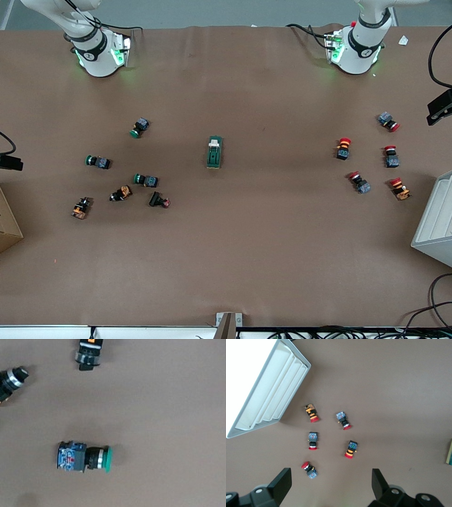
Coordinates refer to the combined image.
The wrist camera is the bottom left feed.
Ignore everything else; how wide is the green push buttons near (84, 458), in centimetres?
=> 4.1
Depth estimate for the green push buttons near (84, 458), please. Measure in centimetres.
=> 51.9
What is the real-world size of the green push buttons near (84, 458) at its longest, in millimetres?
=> 80
